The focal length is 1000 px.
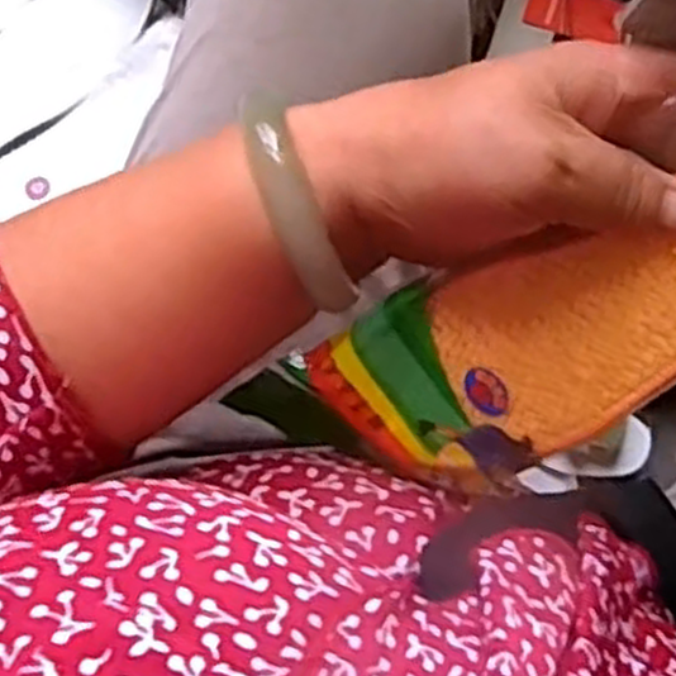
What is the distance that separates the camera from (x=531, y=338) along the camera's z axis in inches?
12.24

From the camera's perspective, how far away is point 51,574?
25.4 cm

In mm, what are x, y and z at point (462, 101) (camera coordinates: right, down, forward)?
(35, -65, 270)

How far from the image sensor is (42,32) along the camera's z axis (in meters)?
0.669

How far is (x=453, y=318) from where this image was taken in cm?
31.5

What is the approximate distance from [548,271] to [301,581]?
118 millimetres

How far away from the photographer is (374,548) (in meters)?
0.322

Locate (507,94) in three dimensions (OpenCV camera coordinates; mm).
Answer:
(47, -67, 267)

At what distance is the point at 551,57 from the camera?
10.61 inches

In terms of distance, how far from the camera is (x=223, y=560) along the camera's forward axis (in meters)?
0.262

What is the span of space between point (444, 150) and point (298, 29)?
0.554ft

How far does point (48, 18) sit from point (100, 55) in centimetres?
4.7

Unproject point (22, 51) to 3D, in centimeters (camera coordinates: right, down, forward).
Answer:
(-20.0, -18.6, 66.8)

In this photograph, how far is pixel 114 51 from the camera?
0.658 m

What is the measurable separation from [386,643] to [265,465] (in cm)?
11.1

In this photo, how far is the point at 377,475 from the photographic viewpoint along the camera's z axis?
0.349 metres
